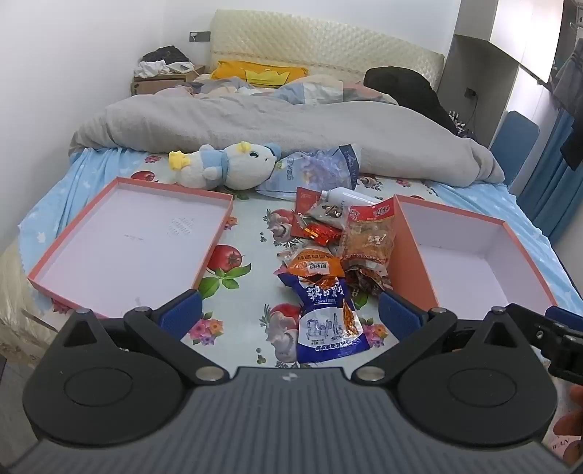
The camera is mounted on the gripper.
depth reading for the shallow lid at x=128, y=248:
44.6 cm
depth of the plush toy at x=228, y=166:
58.4 cm
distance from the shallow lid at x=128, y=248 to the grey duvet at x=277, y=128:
55.5 cm
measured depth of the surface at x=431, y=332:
7.7 cm
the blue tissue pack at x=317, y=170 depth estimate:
65.1 cm
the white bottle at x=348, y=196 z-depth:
60.7 cm
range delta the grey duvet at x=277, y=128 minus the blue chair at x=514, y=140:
-61.5 cm
